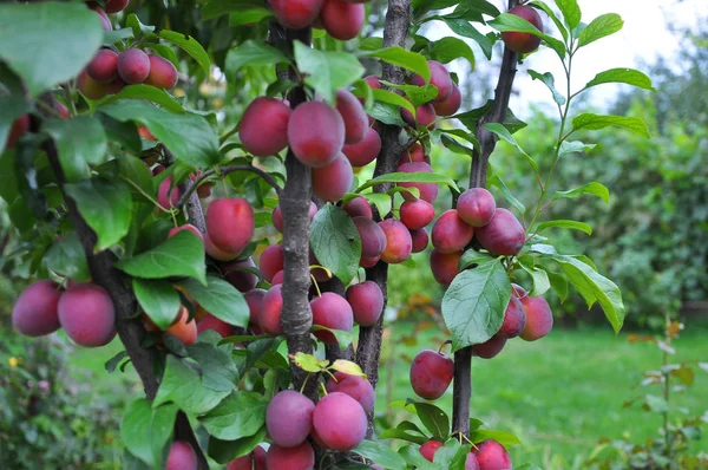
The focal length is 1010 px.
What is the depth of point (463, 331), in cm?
80.8
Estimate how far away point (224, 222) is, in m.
0.718
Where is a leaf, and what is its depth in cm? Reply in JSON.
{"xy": [171, 130], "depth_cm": 66.9}
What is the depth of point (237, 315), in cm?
68.3
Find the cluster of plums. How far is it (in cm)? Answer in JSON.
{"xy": [66, 312], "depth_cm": 66.6}
